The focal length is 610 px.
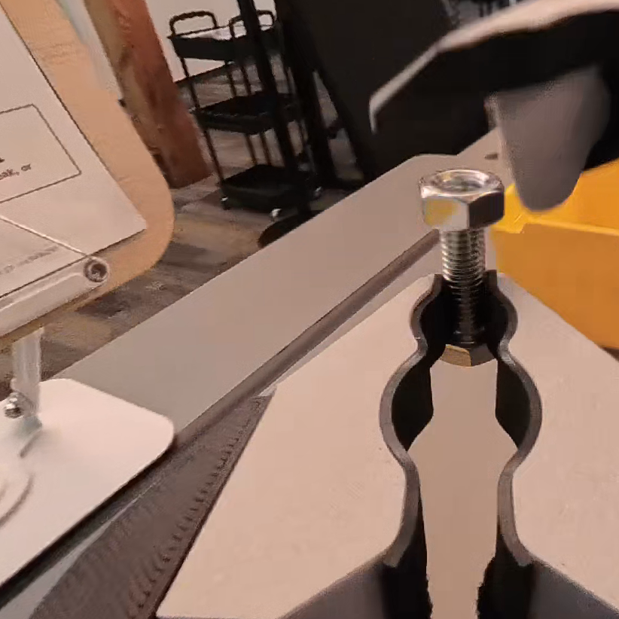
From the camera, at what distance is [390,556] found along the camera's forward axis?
0.070 meters

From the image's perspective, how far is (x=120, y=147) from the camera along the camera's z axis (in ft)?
1.322

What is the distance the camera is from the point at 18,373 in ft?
1.500

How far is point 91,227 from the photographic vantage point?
0.379 metres

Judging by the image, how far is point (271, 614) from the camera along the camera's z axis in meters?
0.067

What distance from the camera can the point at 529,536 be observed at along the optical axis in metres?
0.068

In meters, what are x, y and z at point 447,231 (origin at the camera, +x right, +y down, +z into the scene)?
(0.028, -0.016, 0.119)

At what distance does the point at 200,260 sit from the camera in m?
2.477

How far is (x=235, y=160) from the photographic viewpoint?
3514 millimetres

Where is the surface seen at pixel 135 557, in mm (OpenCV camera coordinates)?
(-19, 29, 78)

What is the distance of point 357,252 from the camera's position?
0.643m
